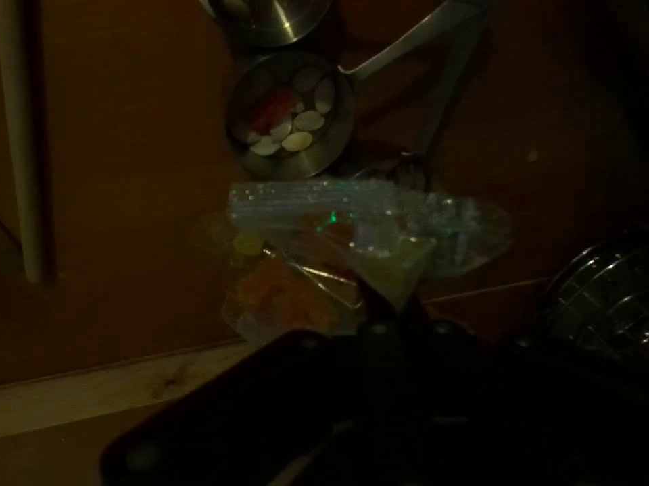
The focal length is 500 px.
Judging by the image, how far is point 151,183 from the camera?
29.4cm

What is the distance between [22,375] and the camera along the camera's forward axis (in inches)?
13.77

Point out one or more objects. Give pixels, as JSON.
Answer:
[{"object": "clear plastic bag", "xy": [282, 289]}]

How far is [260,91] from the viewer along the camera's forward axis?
0.267 meters

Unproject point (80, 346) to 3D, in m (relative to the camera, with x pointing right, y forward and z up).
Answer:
(-0.176, 0.348, -0.075)

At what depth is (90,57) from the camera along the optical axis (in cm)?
24.8

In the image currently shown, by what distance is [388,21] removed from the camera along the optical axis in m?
0.275

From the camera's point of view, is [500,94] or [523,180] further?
[523,180]

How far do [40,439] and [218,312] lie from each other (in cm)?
14.1

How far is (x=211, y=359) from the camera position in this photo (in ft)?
1.205

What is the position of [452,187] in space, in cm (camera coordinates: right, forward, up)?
(8.9, 35.3, 3.9)

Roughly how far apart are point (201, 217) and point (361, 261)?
0.601 feet

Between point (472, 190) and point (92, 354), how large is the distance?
0.299m

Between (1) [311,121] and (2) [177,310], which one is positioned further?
(2) [177,310]

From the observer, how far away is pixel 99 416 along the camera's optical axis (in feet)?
1.072

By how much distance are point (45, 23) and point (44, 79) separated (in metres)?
0.028

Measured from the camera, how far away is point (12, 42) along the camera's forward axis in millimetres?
232

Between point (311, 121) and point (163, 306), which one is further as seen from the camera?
point (163, 306)
